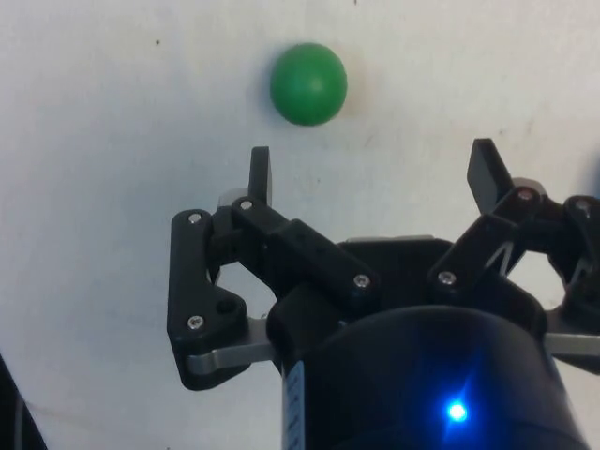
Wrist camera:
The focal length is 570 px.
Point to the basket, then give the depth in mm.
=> I don't see any basket in this image.
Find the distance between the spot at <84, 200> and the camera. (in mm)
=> 391 millimetres
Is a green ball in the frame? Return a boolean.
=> true
